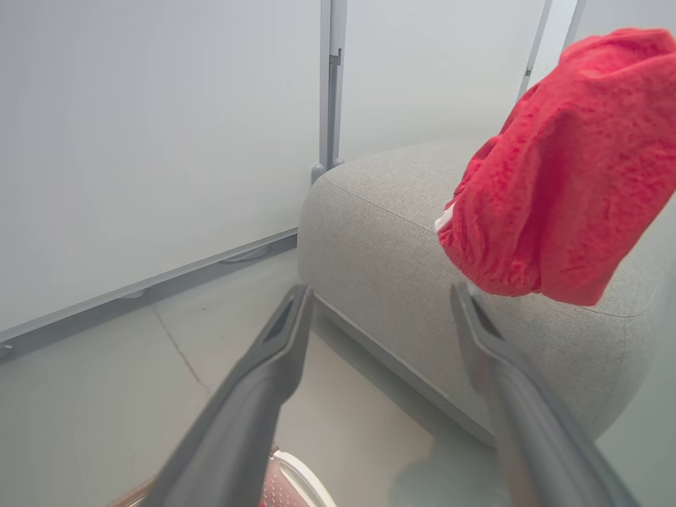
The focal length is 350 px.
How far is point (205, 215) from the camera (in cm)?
71.6
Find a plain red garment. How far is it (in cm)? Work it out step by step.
Location: (574, 177)
Opposite edges: (490, 292), (671, 36)
Size in pixels = sqrt((671 - 490)^2 + (292 - 36)^2) = 314 px
Real size: about 15.8 cm
Depth = focal length * real size / size in pixels = 350 * 15.8 / 314 = 17.6 cm
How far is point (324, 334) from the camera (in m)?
0.705
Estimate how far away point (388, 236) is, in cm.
47.4
